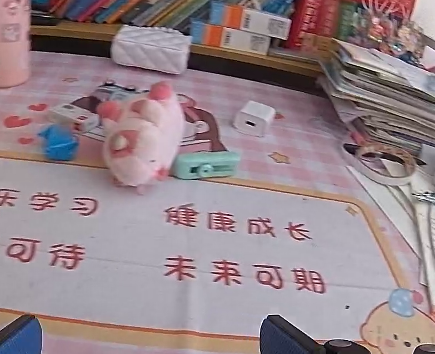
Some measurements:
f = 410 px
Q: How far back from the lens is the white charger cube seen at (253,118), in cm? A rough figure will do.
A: About 53 cm.
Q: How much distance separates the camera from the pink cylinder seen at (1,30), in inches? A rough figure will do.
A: Around 19 in.
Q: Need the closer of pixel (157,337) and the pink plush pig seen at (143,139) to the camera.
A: Pixel (157,337) is the nearer one.
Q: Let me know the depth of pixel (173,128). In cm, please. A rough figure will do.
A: Maybe 39 cm.
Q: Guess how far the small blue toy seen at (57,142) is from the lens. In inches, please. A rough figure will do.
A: About 15 in.
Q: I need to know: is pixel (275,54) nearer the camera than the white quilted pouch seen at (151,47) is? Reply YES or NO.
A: NO.
